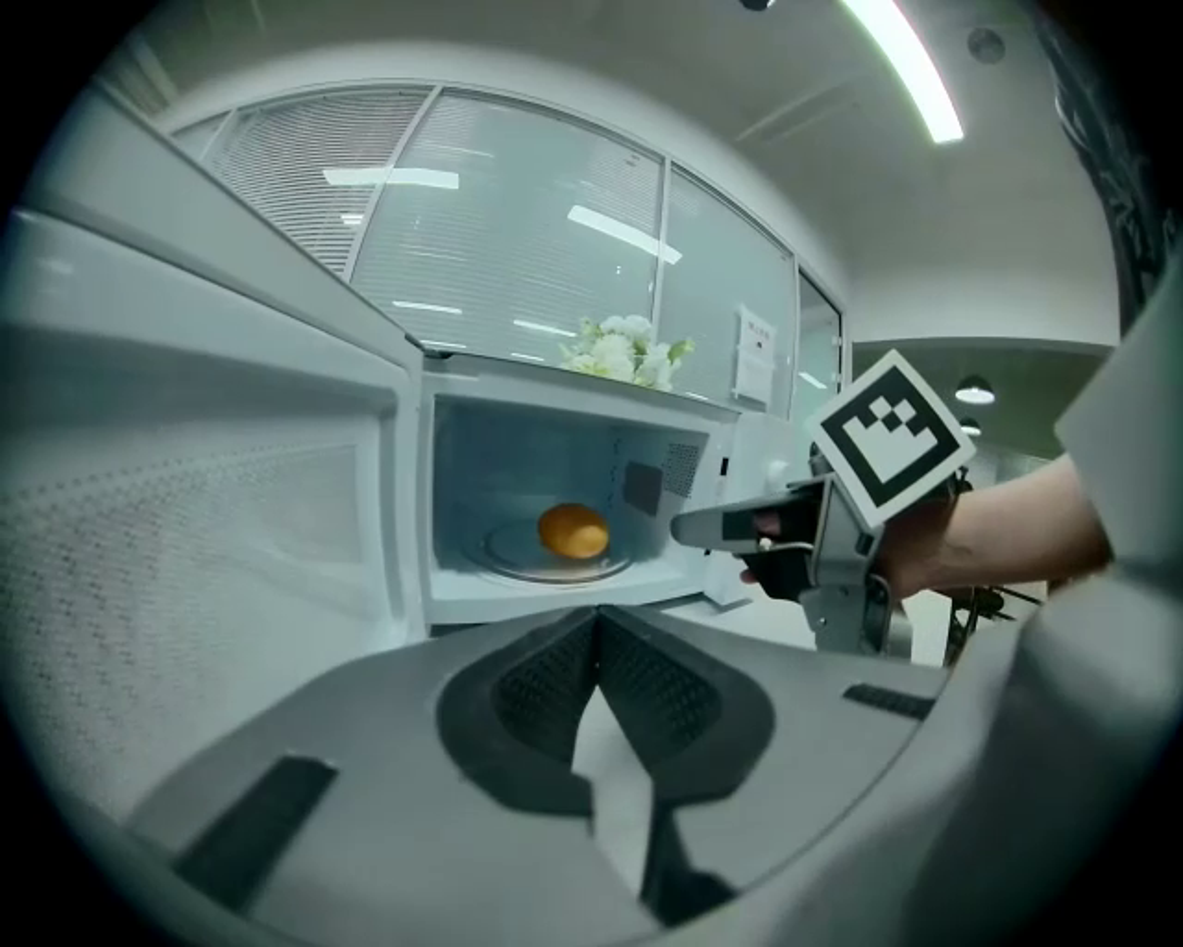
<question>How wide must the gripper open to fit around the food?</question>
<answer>I'd put it at 3.2 inches.</answer>
